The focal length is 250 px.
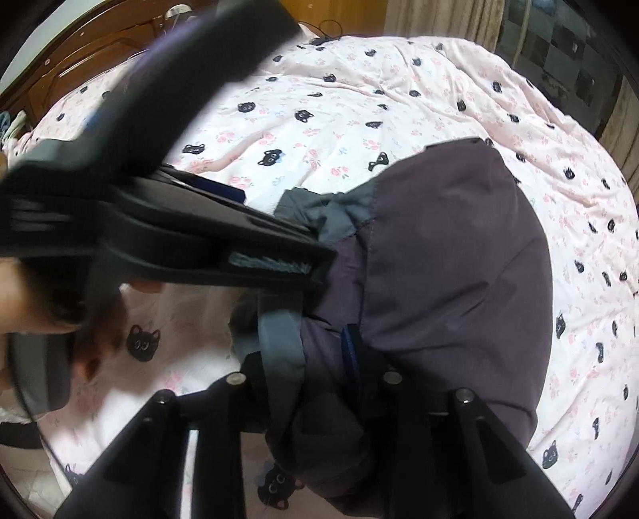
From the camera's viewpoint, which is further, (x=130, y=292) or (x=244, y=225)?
(x=130, y=292)

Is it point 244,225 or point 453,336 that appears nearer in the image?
point 244,225

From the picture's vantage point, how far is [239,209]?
0.093 metres

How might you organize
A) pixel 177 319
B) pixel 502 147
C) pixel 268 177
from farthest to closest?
pixel 502 147
pixel 268 177
pixel 177 319

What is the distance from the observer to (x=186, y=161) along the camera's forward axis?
25.9 cm

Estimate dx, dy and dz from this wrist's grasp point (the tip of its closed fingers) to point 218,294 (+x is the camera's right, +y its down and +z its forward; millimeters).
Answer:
(-68, -18, 35)

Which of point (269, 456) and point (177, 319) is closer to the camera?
point (269, 456)

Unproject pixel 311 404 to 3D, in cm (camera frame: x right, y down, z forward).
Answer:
(-0.1, 5.3, 8.5)

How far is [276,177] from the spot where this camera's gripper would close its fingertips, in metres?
0.180

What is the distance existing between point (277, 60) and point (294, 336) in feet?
2.299

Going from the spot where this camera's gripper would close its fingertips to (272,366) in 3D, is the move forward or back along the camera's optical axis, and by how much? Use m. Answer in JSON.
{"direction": "back", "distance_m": 0.042}

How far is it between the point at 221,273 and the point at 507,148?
0.589 meters

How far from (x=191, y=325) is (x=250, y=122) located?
306mm

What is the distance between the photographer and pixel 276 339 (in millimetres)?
96

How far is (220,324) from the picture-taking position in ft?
0.499

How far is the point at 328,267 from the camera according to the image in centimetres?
9.9

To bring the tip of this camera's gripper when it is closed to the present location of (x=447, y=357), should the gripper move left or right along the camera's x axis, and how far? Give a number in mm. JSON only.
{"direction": "right", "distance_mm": 56}

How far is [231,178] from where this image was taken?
244mm

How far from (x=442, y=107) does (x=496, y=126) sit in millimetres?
133

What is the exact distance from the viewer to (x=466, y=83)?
36.7 cm

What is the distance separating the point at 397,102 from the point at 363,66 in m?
0.151

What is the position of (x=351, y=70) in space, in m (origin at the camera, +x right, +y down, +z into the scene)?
(0.093, -0.479, 0.448)

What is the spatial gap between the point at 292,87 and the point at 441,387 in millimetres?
591

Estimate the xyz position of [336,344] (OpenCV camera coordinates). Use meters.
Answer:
(0.011, 0.034, 0.108)

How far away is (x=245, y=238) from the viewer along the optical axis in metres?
0.067

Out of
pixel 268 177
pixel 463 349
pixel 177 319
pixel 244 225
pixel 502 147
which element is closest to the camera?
pixel 244 225

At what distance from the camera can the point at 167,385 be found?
0.123 meters
